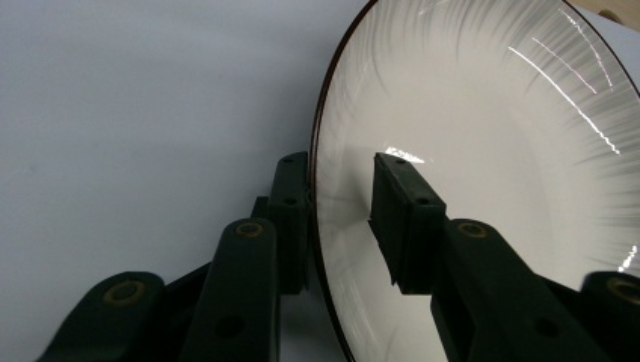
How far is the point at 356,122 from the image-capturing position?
0.370 ft

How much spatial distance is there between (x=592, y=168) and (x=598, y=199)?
16mm

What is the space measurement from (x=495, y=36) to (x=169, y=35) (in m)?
0.133

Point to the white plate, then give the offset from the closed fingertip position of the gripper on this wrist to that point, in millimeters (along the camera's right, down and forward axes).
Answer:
(483, 151), offset (62, -15, 31)

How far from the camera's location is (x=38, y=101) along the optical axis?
8.7 cm

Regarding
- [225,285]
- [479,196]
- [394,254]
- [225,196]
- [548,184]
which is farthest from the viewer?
[548,184]

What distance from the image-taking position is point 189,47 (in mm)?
105

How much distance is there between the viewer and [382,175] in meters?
0.089

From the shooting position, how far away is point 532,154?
15.5 centimetres

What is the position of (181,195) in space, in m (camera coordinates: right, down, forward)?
(-0.041, 0.004, 0.097)

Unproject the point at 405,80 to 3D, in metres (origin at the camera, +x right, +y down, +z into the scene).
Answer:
(0.033, -0.039, 0.127)

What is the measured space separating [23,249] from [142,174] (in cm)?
3.2

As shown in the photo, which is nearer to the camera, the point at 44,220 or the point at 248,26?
the point at 44,220

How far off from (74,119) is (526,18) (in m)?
0.174

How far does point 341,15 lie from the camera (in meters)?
0.132

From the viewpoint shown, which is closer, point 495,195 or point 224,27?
point 224,27

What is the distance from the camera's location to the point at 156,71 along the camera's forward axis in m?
0.100

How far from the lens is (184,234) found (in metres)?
0.095
